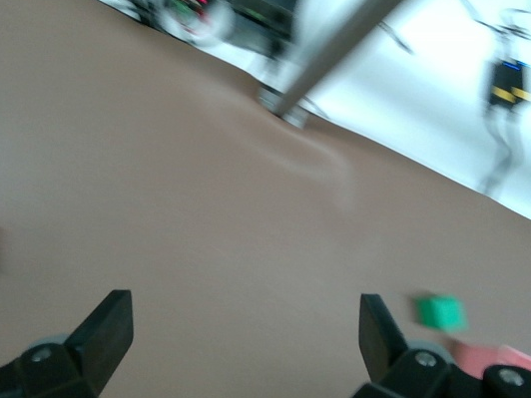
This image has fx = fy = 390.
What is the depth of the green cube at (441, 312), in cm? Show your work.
Physical span ~ 5.6 cm
Endpoints: (441, 295), (441, 329)
Span in pixels = 329 - 295 = 34 px
Distance = focal length * physical span / span in pixels = 390 * 5.6 / 34 = 64.2 cm
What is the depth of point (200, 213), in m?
0.611
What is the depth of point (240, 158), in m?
0.652
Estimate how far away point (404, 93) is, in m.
0.800
